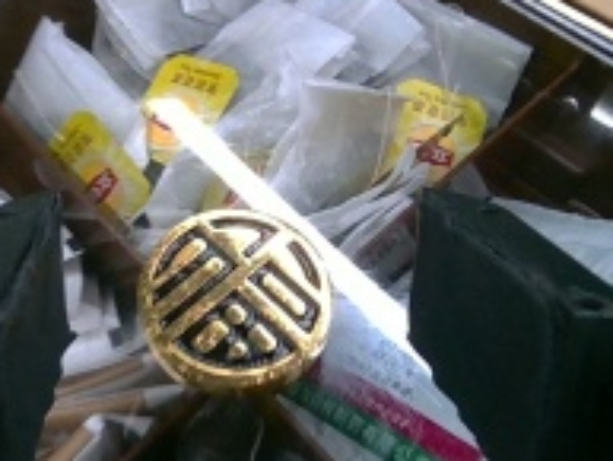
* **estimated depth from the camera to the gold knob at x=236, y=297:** 117 millimetres
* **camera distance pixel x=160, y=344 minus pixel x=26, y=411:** 36 millimetres
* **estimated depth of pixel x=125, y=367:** 139 millimetres
